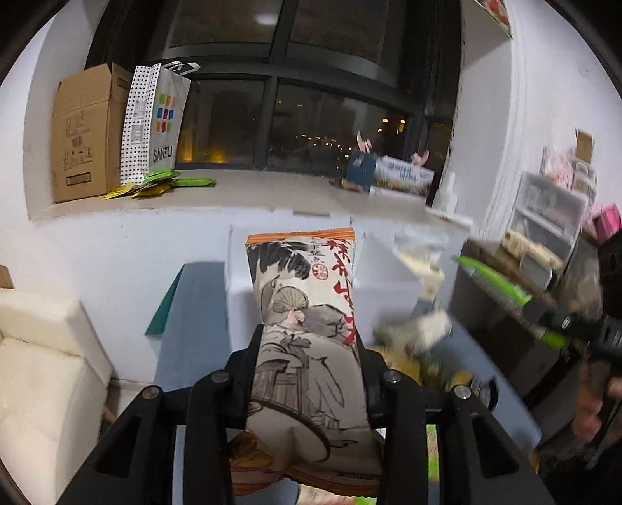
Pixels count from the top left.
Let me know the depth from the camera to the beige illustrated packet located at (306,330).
9.9 centimetres
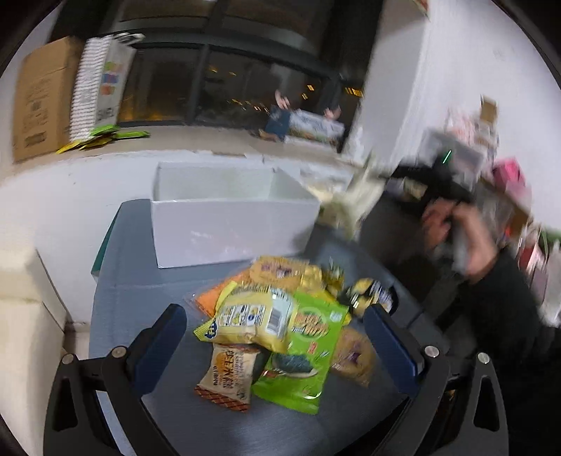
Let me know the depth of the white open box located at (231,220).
32.1 centimetres
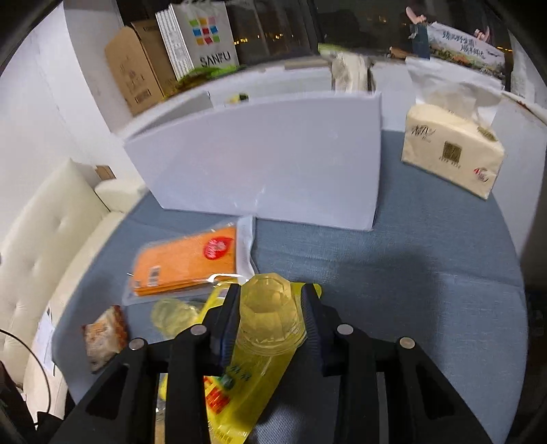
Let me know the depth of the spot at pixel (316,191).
16.3 centimetres
